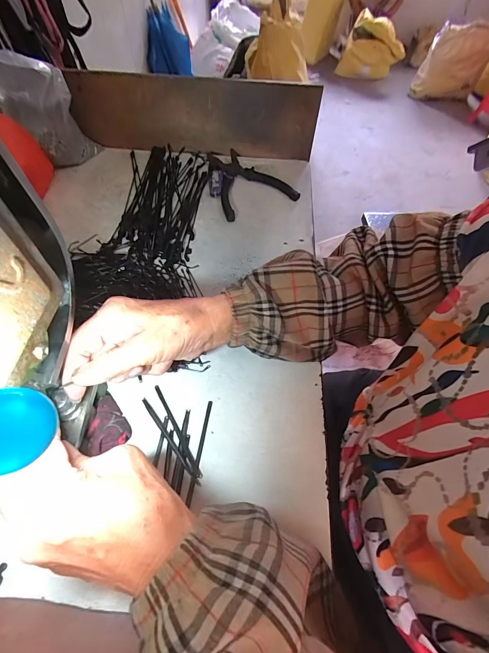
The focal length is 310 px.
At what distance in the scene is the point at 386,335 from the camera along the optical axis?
31.3cm

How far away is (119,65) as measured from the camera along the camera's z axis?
1549 mm

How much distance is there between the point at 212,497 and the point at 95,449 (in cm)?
11.2

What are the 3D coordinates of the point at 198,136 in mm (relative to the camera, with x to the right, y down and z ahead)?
(-82, -338, 556)

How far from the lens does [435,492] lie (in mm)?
243

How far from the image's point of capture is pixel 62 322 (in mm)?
239

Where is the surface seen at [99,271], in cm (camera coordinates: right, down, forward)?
(-18.2, -6.8, 39.0)

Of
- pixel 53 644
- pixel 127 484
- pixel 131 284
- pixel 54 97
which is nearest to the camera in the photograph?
pixel 127 484

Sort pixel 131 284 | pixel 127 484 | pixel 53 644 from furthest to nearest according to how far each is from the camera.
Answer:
pixel 131 284, pixel 53 644, pixel 127 484

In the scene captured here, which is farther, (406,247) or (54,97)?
(54,97)

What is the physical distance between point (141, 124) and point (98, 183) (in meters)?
0.134

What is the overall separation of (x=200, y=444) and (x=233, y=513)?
10.3cm

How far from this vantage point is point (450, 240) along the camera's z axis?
262mm

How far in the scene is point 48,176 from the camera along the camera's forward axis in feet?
1.646

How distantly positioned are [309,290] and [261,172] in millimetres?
337

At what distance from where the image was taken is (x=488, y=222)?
23.5 cm

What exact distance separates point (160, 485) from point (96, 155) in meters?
0.591

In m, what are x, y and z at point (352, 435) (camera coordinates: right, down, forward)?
(0.132, 0.134, 0.382)

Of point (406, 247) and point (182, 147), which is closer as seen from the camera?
point (406, 247)

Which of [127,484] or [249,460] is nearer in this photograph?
[127,484]

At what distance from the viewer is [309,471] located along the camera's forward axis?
27.8cm

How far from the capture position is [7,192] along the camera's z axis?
0.614 feet

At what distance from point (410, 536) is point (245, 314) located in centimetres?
24.4
